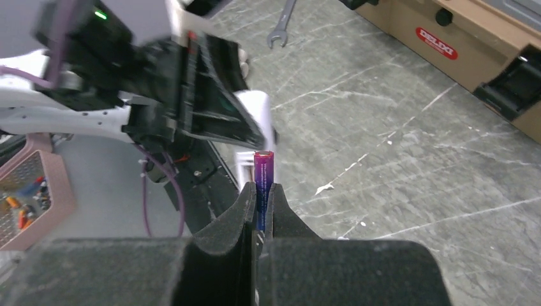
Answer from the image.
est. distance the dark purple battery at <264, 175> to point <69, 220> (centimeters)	68.6
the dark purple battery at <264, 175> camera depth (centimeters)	13.8
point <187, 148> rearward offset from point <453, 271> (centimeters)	17.7
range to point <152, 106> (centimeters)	45.8
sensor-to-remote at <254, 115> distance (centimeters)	27.4
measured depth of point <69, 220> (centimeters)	62.3
